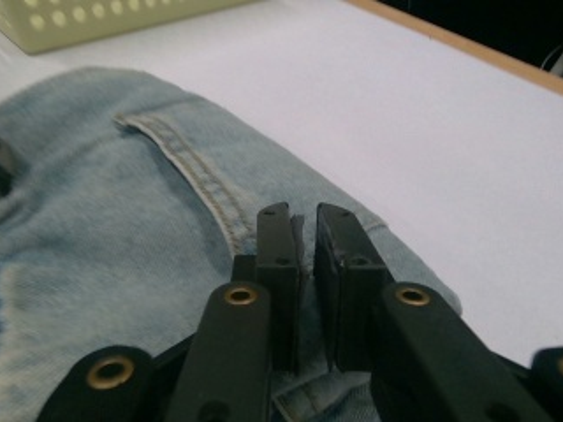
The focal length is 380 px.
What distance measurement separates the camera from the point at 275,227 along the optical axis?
93mm

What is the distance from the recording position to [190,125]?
0.526 feet

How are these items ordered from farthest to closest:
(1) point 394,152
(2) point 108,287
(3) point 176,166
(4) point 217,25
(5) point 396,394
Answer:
(4) point 217,25 > (1) point 394,152 > (3) point 176,166 > (2) point 108,287 > (5) point 396,394

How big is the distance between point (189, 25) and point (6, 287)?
297 millimetres

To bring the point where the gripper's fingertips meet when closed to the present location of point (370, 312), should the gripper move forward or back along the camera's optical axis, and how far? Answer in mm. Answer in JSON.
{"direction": "back", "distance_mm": 37}

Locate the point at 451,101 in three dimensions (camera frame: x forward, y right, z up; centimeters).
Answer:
(30.5, 13.4, 8.7)

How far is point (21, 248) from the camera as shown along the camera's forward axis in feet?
0.40

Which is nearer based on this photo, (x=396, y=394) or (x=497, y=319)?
(x=396, y=394)

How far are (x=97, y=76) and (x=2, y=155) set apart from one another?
0.198 ft

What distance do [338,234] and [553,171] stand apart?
0.24 m

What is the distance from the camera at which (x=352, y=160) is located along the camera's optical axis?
0.775 ft

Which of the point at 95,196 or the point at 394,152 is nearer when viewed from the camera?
the point at 95,196

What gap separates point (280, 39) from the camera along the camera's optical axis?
34.2 centimetres

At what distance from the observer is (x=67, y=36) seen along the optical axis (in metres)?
0.28

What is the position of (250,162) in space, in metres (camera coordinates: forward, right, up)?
(0.144, -0.012, 0.018)

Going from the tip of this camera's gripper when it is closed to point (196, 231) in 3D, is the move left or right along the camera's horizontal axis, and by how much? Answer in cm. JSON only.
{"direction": "left", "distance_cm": 3.3}

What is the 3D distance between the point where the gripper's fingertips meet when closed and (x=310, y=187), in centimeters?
2.9

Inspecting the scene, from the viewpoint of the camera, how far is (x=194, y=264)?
11.6 cm

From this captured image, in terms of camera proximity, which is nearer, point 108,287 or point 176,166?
point 108,287

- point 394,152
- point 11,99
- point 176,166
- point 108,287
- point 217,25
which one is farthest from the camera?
point 217,25

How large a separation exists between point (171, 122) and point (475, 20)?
6.249 ft

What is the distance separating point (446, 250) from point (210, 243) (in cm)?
13.2

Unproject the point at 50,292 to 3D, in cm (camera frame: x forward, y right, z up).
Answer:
(10.9, -6.7, -2.4)

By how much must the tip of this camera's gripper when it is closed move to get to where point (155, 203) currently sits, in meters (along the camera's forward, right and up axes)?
(0.018, -0.049, 0.009)

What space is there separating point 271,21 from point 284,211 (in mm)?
319

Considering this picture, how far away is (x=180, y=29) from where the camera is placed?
330 millimetres

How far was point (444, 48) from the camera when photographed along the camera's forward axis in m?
0.38
